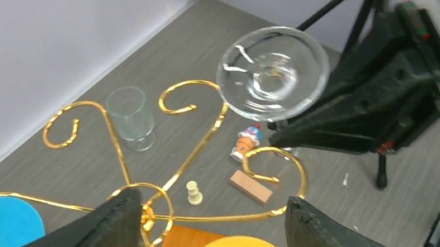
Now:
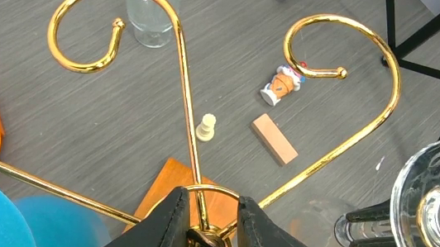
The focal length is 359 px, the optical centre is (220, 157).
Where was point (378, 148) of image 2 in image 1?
[340, 168]
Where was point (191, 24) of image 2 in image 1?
[167, 126]
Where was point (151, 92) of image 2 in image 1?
[149, 182]
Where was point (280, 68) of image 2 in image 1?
[239, 134]
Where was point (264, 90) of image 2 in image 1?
[232, 153]
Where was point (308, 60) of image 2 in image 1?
[262, 122]
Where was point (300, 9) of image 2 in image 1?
hidden
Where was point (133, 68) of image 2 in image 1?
[132, 169]
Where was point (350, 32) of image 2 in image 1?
hidden
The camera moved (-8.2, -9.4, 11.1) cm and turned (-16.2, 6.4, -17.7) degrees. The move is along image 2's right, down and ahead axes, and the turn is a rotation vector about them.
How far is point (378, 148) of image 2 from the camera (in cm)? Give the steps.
Same point in image 1: (340, 168)
Lens distortion: small
Corrected for the turn = (340, 168) rotated by (16.2, -6.4, 17.7) degrees = (306, 97)
Shift in x = 306 - 378 = -72 px
Pixels from centre = 306 - 220 = 86 px
Depth = (focal length * move right - pixels from centre * move ahead) / shift = (359 * (-8.2) - 86 * 11.1) / (-72) = (-2943.8 - 954.6) / (-72) = -3898.4 / (-72) = 54.1 cm
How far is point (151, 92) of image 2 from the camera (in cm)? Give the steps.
Same point in image 1: (149, 182)
Lens distortion: small
Corrected for the turn = (149, 182) rotated by (16.2, -6.4, 17.7) degrees = (115, 49)
Shift in y = 49 - 92 = -43 px
Pixels from centre = 49 - 157 = -108 px
Depth = (focal length * move down - pixels from centre * move ahead) / shift = (359 * (-9.4) - (-108) * 11.1) / (-43) = (-3374.6 - (-1198.8)) / (-43) = -2175.8 / (-43) = 50.6 cm
